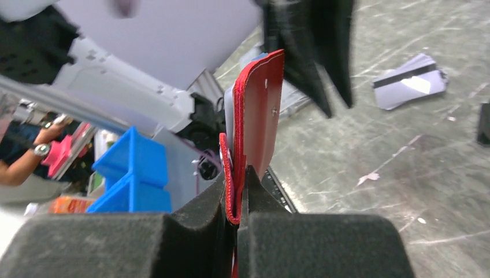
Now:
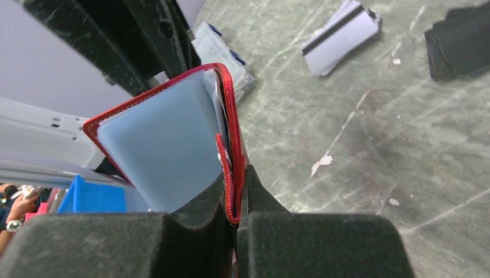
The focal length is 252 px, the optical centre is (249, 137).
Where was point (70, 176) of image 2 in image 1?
[120, 124]
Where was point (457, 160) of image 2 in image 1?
[478, 204]
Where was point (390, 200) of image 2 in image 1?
[419, 219]
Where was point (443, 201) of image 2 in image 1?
[459, 229]
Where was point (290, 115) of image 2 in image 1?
[349, 132]
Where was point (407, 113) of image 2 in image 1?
[449, 160]
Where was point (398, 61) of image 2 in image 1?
[453, 119]
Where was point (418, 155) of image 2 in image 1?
[449, 193]
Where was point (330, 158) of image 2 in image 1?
[377, 175]
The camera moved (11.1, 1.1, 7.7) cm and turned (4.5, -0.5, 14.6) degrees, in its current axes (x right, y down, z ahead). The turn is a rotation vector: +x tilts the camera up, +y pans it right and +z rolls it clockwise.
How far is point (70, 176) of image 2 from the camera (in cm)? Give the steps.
Same point in image 1: (120, 124)
Lens distortion: small
Without the rotation = (120, 124) rotated by (-4.5, 0.5, -14.6) degrees = (126, 176)
Shift in x = 126 - 70 = 56 px
Pixels from centre = 126 - 249 = -123 px
Depth = (focal length * move right - pixels from centre * move ahead) / shift = (252 * 11.1 - (-123) * 7.7) / 56 = (2797.2 - (-947.1)) / 56 = 3744.3 / 56 = 66.9 cm
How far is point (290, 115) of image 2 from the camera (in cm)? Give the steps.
Same point in image 1: (349, 132)
Lens distortion: small
Without the rotation = (349, 132) rotated by (-4.5, 0.5, -14.6) degrees = (349, 126)
Shift in x = 349 - 290 = 59 px
Pixels from centre = 349 - 249 = 100 px
Depth = (focal length * move right - pixels from centre * move ahead) / shift = (252 * 11.1 - 100 * 7.7) / 59 = (2797.2 - 770) / 59 = 2027.2 / 59 = 34.4 cm
